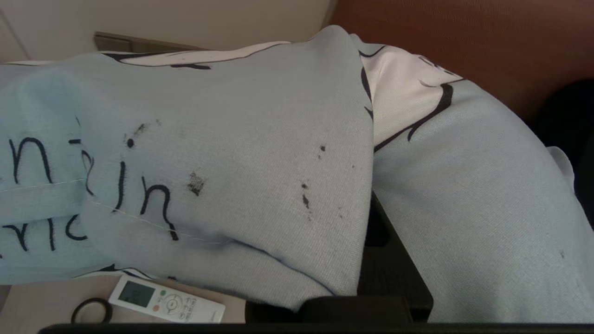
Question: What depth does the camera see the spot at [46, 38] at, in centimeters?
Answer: 52 centimeters

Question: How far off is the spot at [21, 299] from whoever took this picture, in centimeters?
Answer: 51 centimeters

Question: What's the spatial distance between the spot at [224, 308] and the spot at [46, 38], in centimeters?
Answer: 56 centimeters

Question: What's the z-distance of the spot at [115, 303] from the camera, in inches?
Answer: 20 inches

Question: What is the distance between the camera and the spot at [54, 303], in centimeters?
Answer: 52 centimeters

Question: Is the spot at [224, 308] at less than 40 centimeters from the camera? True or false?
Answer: False

